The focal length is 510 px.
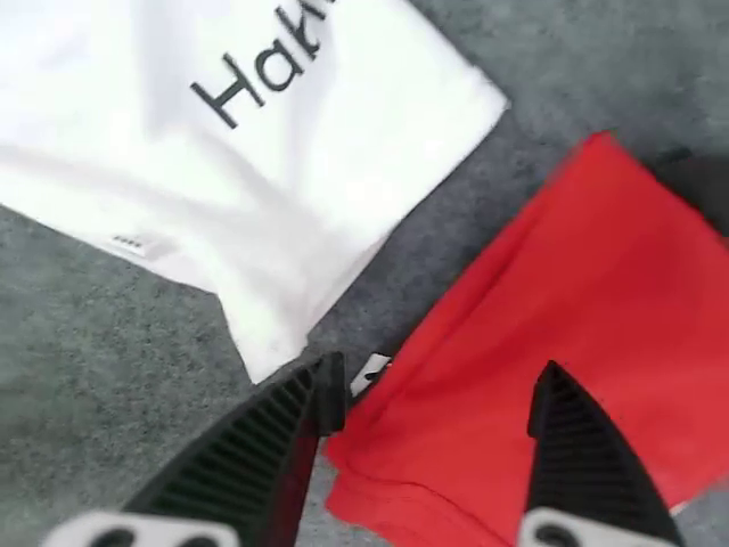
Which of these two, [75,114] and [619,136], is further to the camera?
[619,136]

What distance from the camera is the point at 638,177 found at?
17.6cm

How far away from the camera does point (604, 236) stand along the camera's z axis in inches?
7.16

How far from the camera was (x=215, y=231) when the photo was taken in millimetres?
182

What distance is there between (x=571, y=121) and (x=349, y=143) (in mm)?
89

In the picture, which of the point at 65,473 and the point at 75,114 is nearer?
the point at 75,114

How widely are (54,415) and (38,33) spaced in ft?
0.480

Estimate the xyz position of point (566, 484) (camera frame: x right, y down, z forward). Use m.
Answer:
(0.032, 0.036, 0.087)

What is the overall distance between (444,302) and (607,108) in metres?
0.101

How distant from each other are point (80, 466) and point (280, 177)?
0.510 feet

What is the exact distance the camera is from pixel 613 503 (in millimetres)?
81

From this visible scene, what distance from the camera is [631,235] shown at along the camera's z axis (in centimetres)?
18.2

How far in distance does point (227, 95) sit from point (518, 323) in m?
0.132

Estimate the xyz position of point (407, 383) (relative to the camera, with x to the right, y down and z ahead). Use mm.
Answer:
(13, 43, 203)

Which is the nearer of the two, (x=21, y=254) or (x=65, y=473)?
(x=21, y=254)

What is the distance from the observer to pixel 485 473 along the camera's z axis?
0.692ft

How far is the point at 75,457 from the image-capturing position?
22.1cm

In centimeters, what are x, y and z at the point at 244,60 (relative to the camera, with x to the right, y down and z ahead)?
(-4.4, -7.2, 17.5)

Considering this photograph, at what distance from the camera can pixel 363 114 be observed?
0.184 metres

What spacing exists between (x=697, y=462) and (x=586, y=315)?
87 mm

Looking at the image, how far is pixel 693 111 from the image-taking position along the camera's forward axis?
0.211 metres
